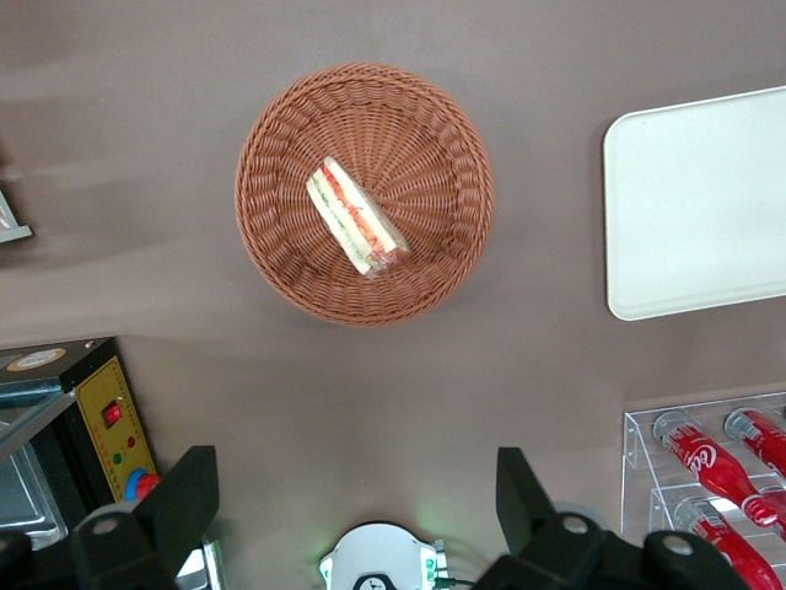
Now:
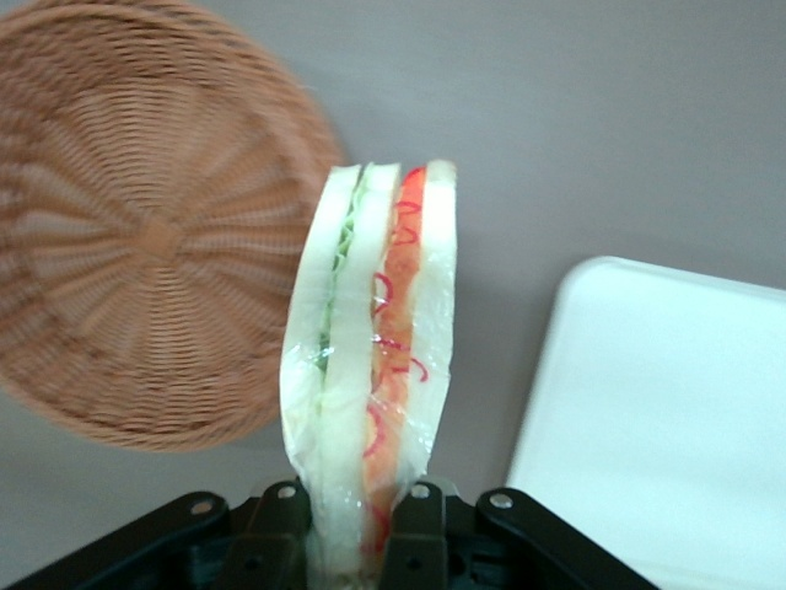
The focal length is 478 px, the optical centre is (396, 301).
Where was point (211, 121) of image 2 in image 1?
[374, 122]
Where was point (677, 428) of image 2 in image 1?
[698, 203]
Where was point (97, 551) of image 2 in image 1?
on the gripper
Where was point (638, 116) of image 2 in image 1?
[617, 23]
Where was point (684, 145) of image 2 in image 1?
[650, 30]
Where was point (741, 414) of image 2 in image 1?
[735, 180]
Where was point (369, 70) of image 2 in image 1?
[452, 58]
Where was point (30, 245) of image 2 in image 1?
[290, 235]
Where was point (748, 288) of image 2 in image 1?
[715, 101]
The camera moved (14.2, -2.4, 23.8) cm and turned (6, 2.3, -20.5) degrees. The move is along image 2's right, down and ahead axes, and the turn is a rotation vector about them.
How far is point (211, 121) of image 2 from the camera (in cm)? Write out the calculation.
Same point in image 1: (374, 122)
Lens distortion: small
Corrected for the turn = (374, 122) rotated by (-6, -2.3, 20.5) degrees = (410, 176)
Disparity in x = 410 − 211 = 199 px
Pixels from centre = 410 − 396 = 14 px
Depth = (focal length × move right − pixels from centre × move ahead) ÷ disparity = (478 × 14.2 − 14 × 23.8) ÷ 199 = (6787.6 − 333.2) ÷ 199 = 6454.4 ÷ 199 = 32.4 cm
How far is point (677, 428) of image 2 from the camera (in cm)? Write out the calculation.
Same point in image 1: (698, 203)
Lens distortion: small
Corrected for the turn = (698, 203) rotated by (-6, -2.3, 20.5) degrees = (677, 360)
Disparity in y = 360 − 428 = -68 px
Pixels from centre = 360 − 301 = 59 px
Depth = (focal length × move down − pixels from centre × move ahead) ÷ disparity = (478 × (-2.4) − 59 × 23.8) ÷ (-68) = (-1147.2 − 1404.2) ÷ (-68) = -2551.4 ÷ (-68) = 37.5 cm
